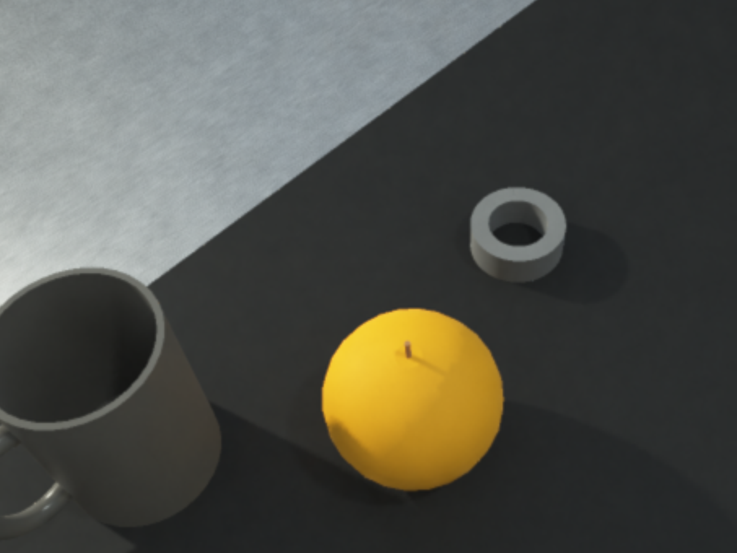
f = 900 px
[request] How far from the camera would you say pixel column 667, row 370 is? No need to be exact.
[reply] 441 millimetres.
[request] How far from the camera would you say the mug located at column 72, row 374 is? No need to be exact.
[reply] 427 millimetres.
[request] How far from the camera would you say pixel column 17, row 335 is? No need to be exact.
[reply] 385 millimetres.
